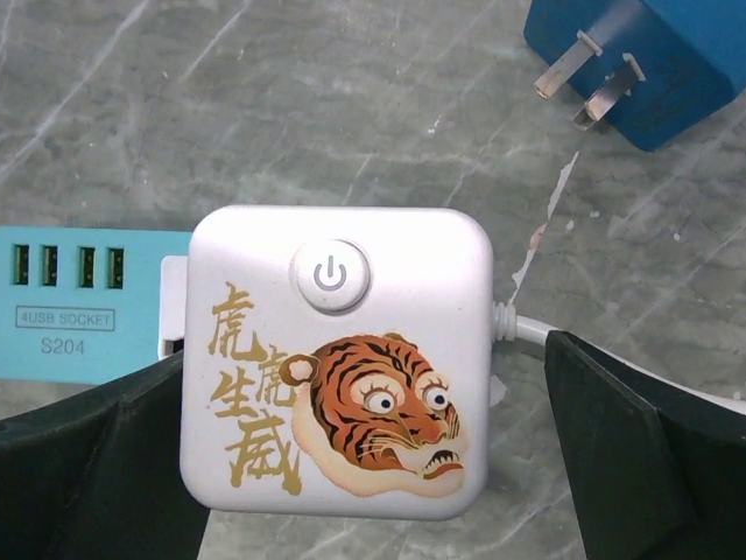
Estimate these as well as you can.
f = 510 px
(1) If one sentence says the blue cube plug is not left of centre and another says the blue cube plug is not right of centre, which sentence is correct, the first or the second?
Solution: The first
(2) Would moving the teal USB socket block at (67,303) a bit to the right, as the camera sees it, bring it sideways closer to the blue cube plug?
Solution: Yes
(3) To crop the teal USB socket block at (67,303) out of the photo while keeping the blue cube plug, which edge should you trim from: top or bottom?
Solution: Bottom
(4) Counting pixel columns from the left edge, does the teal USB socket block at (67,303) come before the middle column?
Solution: Yes
